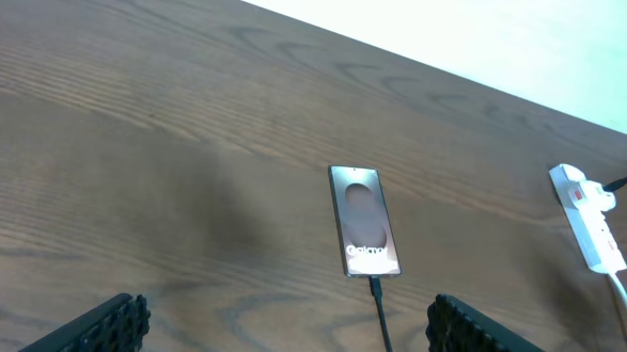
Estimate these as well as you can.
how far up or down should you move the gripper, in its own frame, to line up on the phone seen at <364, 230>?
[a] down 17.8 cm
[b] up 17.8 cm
[a]
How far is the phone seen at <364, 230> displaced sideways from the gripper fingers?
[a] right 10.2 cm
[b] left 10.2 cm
[a]
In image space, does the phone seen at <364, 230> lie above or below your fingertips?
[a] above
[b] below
[a]
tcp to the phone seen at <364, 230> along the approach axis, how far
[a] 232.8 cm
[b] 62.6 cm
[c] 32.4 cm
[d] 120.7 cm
[c]
